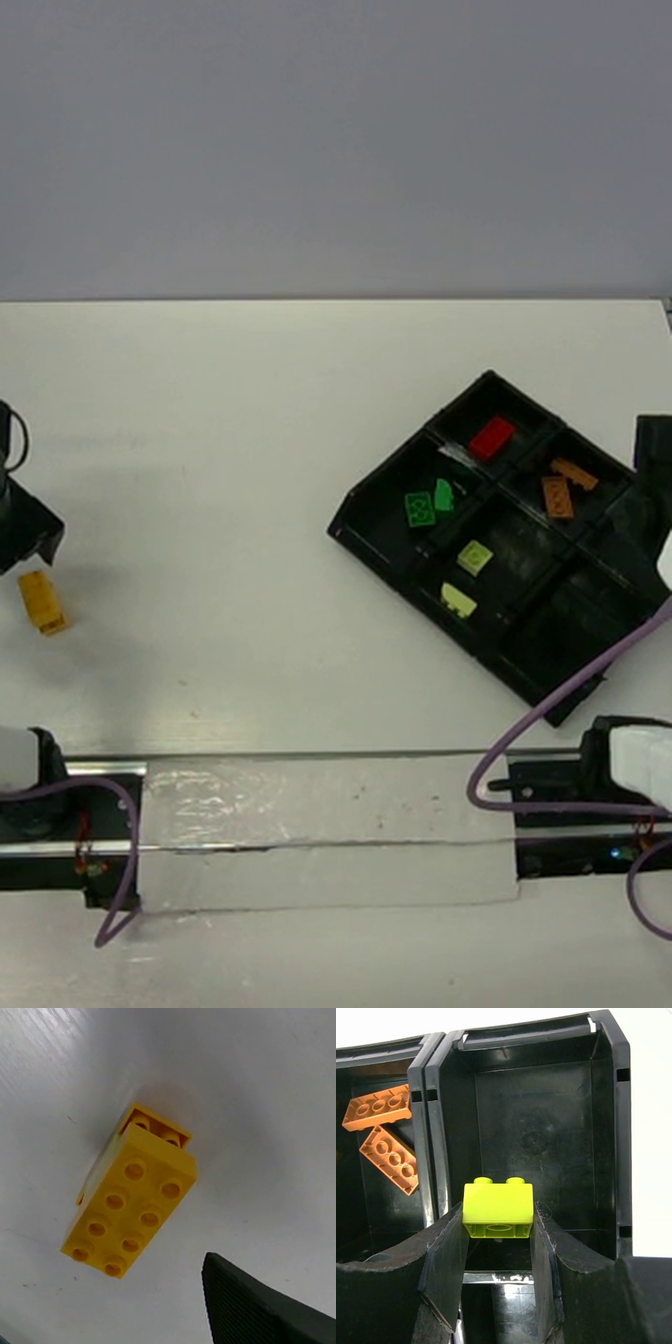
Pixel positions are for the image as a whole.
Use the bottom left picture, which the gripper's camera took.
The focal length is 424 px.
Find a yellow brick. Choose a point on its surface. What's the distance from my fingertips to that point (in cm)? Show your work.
Where the fingertips would meet: at (92, 1257), depth ≈ 14.9 cm
Yellow brick: at (131, 1206), depth ≈ 17.2 cm
Ahead = object depth − fingertip depth = 17.2 − 14.9 = 2.3 cm
Right of the fingertips ≈ 1.5 cm
Down from the fingertips ≈ -1.8 cm
Straight-line distance = √(ahead² + right² + down²) = √(2.3² + 1.5² + (-1.8)²) = 3.3 cm
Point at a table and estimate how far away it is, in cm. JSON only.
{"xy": [305, 1075], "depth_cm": 19.1}
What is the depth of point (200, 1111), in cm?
20.6
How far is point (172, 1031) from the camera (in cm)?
18.7
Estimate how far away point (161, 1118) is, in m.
0.19
